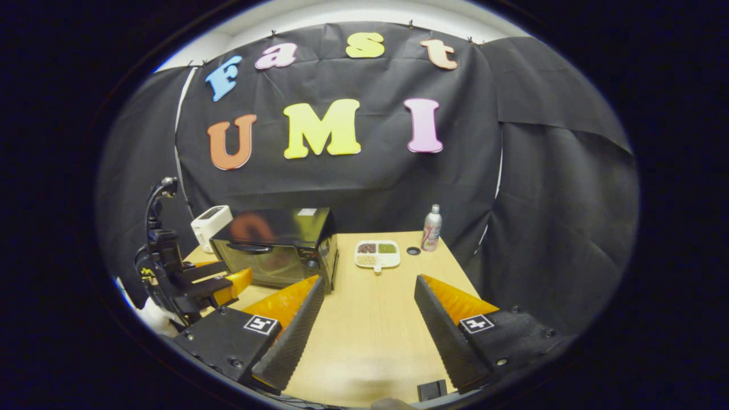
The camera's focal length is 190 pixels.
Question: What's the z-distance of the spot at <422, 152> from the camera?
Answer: roughly 0.731 m

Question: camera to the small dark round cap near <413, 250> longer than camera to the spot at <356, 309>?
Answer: yes

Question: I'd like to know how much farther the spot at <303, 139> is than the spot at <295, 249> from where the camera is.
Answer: roughly 0.317 m

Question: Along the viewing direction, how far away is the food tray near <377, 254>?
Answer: roughly 0.626 m

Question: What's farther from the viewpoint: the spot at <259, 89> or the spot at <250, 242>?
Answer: the spot at <259, 89>

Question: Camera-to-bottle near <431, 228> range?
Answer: roughly 0.613 m

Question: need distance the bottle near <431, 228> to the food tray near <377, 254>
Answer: roughly 0.222 m

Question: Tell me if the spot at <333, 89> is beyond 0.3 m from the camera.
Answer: yes

